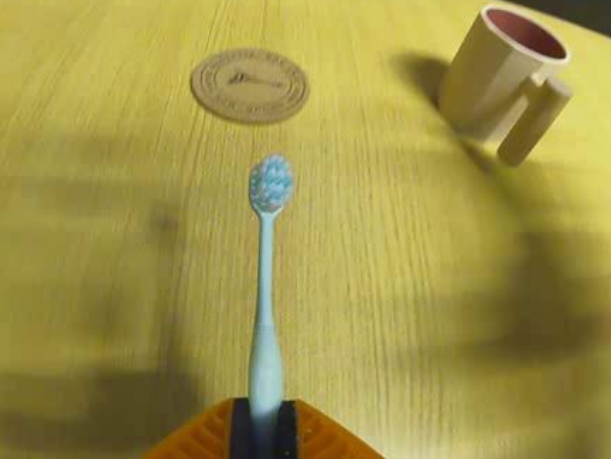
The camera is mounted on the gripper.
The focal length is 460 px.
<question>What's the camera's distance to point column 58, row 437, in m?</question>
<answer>About 0.178 m</answer>
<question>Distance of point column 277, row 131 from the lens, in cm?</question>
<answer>About 31.2 cm</answer>
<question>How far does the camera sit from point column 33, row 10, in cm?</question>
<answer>About 33.9 cm</answer>
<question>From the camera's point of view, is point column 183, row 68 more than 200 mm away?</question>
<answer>Yes</answer>
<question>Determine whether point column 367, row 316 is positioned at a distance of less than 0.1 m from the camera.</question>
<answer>No</answer>
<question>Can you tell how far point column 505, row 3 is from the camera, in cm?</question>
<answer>About 50.9 cm</answer>
